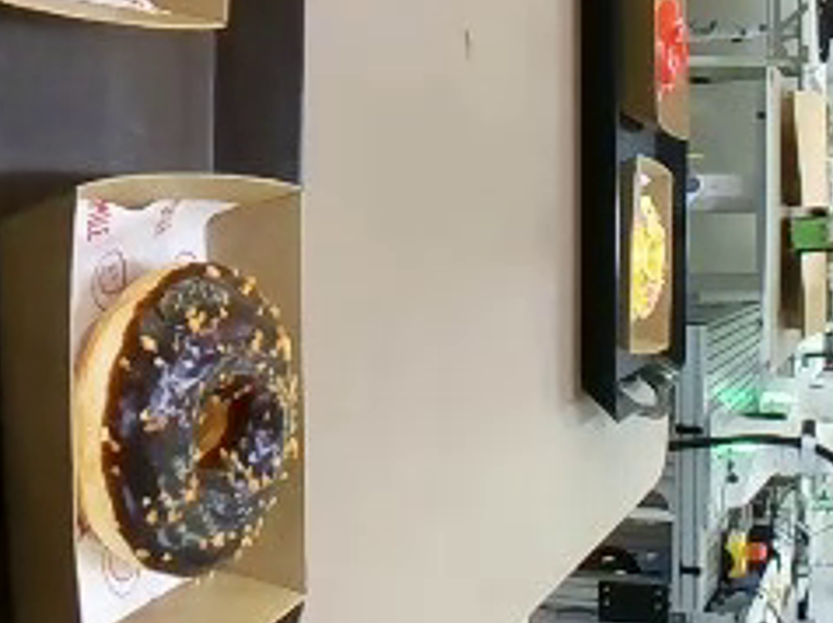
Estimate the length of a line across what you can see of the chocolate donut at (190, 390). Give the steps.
Real size ≈ 8.9 cm
Opposite edges: (187, 267), (187, 572)
Size in pixels = 572 - 267 = 305 px
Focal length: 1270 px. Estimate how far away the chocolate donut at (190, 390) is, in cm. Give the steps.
Depth = focal length · real size / size in pixels = 1270 · 8.9 / 305 = 37.1 cm
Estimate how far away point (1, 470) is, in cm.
31.6
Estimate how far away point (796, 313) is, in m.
2.685
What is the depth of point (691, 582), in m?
2.586
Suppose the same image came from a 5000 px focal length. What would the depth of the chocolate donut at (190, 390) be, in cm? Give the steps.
Depth = focal length · real size / size in pixels = 5000 · 8.9 / 305 = 145.9 cm
